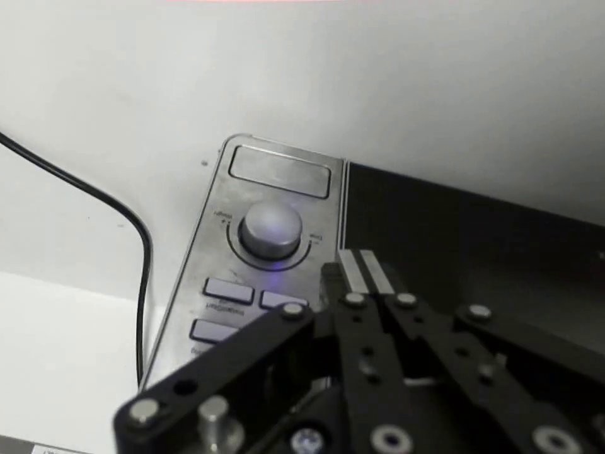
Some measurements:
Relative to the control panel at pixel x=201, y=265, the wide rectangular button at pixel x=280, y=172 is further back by 0.049 metres.
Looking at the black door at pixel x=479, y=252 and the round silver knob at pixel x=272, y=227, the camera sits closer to the round silver knob.
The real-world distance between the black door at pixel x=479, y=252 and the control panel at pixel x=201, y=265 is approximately 0.159 metres.
